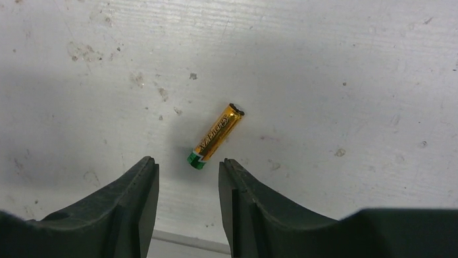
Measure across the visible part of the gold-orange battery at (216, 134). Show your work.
Real size ≈ 4.3 cm
Edge pixels: (192, 166), (238, 107)
Size in pixels = √((238 − 192)² + (166 − 107)²) = 75 px
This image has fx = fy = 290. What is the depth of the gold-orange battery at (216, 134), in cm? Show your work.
Depth = focal length × real size ÷ size in pixels = 290 × 4.3 ÷ 75 = 16.6 cm
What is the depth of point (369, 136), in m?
0.158
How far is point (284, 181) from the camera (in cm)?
17.2
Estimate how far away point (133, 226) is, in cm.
8.8
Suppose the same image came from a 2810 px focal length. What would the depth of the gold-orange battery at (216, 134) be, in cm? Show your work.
Depth = focal length × real size ÷ size in pixels = 2810 × 4.3 ÷ 75 = 161.1 cm
